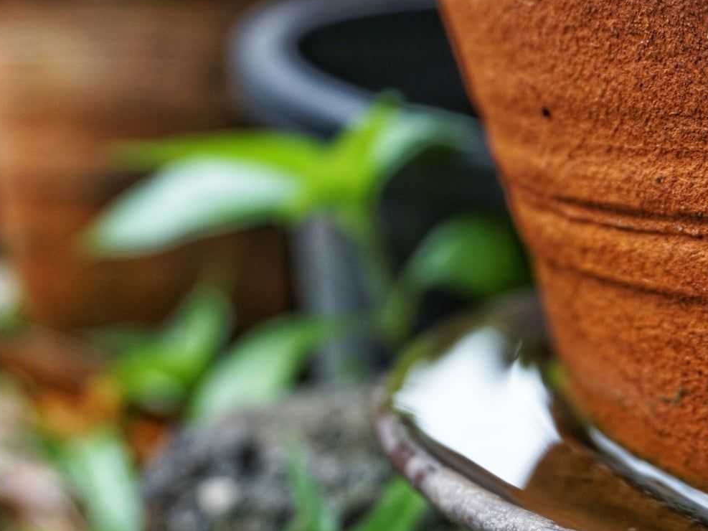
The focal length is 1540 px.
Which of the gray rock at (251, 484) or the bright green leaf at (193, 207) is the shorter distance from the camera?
the gray rock

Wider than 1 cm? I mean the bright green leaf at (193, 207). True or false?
true

